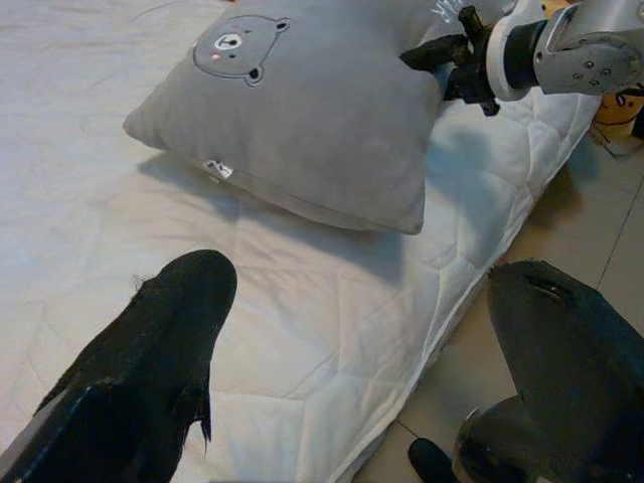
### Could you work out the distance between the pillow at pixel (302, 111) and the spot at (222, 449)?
About 0.249 m.

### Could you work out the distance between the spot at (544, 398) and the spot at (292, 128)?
About 0.277 m.

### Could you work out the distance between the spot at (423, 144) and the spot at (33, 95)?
About 0.472 m.

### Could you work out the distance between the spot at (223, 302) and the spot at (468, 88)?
About 0.327 m.

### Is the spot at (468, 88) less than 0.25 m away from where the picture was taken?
No.

